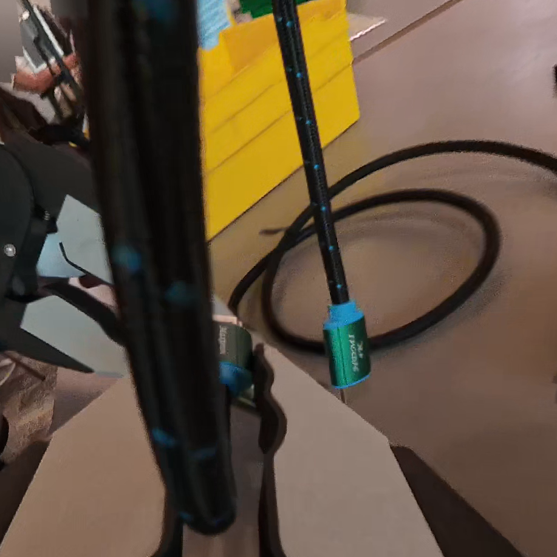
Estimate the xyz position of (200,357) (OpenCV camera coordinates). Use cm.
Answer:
(-0.9, 1.0, 5.5)

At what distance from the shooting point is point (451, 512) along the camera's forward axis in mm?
77

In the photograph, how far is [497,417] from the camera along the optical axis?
8.42 inches

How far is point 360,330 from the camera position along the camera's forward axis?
0.563 feet

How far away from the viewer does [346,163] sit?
48.0cm

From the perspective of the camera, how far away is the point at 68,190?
21.1 centimetres

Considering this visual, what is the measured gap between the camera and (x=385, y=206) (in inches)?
15.57

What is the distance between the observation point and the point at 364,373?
6.79 inches

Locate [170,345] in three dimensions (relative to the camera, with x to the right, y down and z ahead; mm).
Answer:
(-12, 8, 53)

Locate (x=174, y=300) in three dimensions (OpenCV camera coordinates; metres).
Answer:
(-0.011, 0.003, 0.051)

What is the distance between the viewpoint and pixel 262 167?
48.4 cm

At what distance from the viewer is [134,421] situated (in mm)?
93
